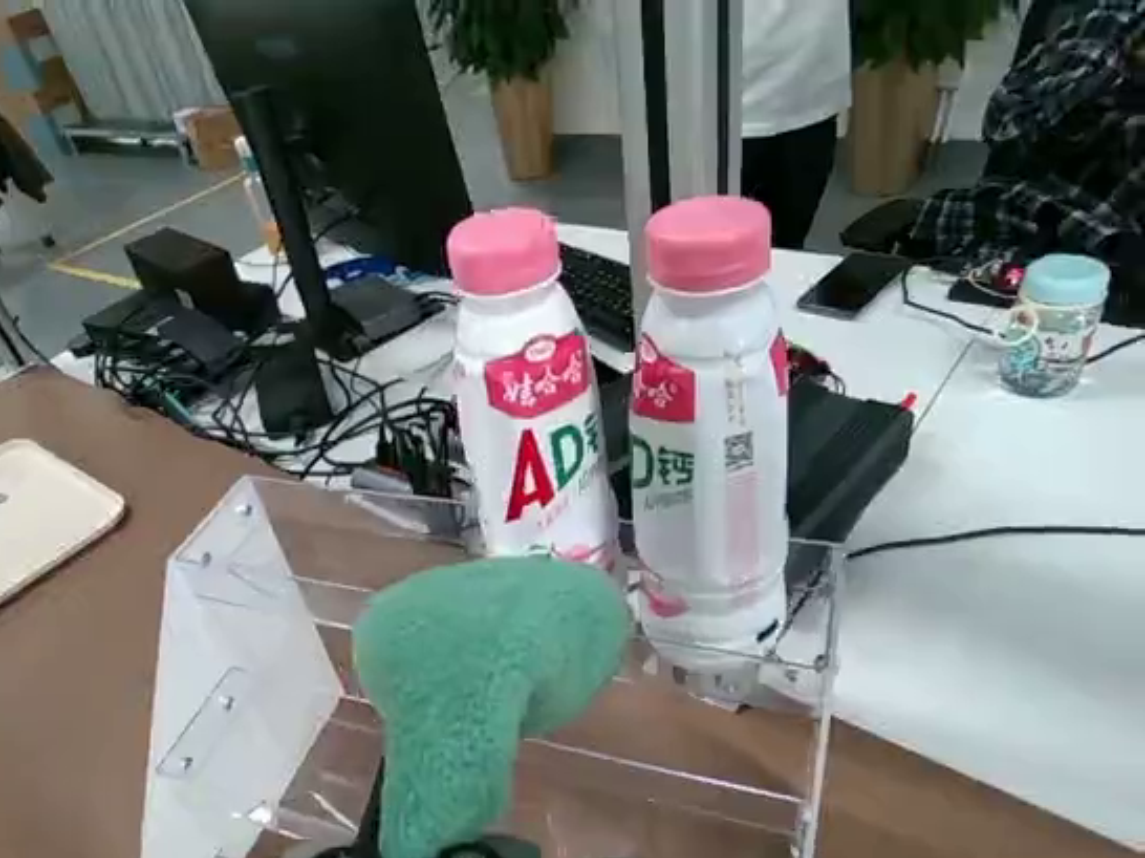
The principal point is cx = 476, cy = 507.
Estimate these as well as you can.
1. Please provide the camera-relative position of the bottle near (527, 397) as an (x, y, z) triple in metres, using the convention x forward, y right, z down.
(0.306, 0.019, -0.041)
